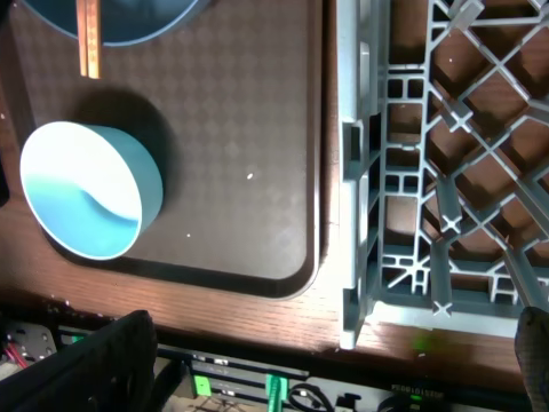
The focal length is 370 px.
Q1. What's the range from the camera to the light-blue bowl near [136, 18]? Roughly is fine.
A1. Maybe 28 cm.

Q2. How close are the fingertips to the brown tray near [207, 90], distance-wise? Roughly is fine.
A2. 26 cm away.

Q3. How far is the light-blue cup near [90, 175] from where the picture was taken? Roughly is fine.
A3. Depth: 35 cm.

